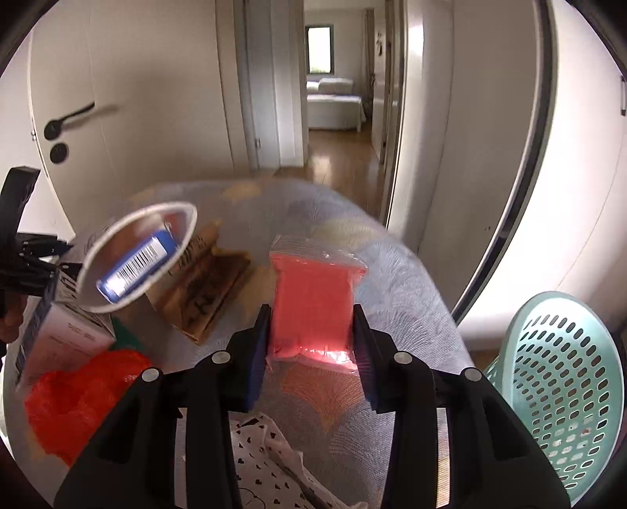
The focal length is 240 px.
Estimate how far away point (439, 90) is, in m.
0.656
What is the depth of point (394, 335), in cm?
13.2
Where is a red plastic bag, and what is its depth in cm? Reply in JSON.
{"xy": [316, 280], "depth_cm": 11.5}
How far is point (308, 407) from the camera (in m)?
0.107
